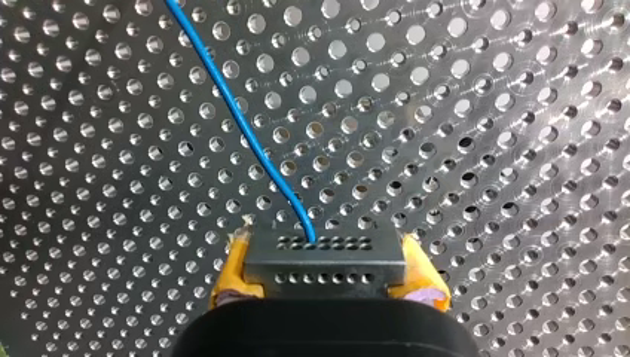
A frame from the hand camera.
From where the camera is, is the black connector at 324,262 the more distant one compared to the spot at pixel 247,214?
No
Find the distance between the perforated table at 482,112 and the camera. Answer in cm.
23.3 cm
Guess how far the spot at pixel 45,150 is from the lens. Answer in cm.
28.6 cm
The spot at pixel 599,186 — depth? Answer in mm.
237 mm
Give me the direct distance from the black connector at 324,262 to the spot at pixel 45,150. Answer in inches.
9.6 in
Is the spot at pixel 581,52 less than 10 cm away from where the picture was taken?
No
